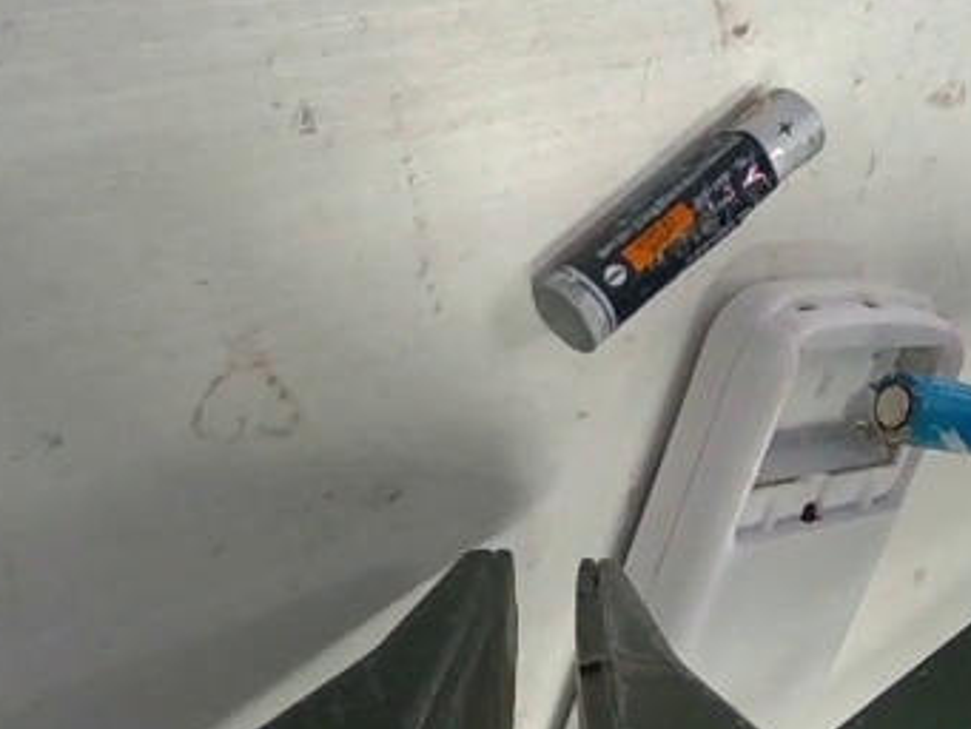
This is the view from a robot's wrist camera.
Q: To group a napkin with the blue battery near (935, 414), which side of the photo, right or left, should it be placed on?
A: right
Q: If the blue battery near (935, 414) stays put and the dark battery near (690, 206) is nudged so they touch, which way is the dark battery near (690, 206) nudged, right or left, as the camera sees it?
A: right
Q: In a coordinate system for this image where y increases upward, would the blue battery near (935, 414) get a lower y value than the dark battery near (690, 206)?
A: yes
